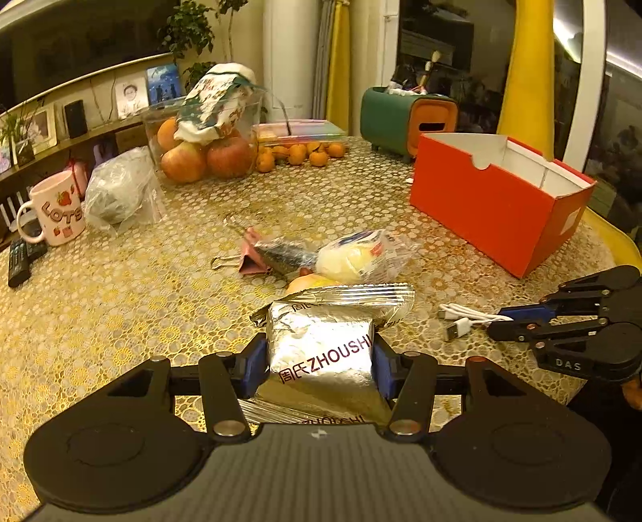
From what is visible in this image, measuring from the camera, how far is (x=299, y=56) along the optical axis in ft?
4.534

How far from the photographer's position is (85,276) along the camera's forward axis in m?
0.289

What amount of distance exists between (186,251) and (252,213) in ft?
0.358

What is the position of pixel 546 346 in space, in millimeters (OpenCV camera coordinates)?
(158, 55, 158)

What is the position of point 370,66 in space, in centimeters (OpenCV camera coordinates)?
(29.5, -113.9, 141.3)

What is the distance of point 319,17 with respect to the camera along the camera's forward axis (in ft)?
4.084

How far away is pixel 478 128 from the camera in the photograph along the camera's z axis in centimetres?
216.7

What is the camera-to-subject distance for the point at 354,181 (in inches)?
19.52

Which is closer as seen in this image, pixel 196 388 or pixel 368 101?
pixel 196 388

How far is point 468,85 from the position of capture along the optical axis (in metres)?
1.900

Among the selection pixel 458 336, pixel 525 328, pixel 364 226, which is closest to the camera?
pixel 525 328

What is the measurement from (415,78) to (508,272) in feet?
6.144

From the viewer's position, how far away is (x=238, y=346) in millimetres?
231

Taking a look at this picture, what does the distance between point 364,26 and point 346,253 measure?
1690mm

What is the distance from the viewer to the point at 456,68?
1.764m

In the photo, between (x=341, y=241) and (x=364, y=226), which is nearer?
(x=341, y=241)

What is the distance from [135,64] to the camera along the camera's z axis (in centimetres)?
121.4

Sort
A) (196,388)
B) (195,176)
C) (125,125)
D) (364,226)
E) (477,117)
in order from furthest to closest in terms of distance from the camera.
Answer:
(477,117) > (125,125) > (195,176) > (364,226) > (196,388)

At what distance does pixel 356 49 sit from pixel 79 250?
5.547 feet

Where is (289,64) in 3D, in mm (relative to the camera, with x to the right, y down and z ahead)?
(-163, -1147, 1412)

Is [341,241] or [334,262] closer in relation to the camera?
[334,262]

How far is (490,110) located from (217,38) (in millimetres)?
2295

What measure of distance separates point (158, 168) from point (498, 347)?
567 millimetres
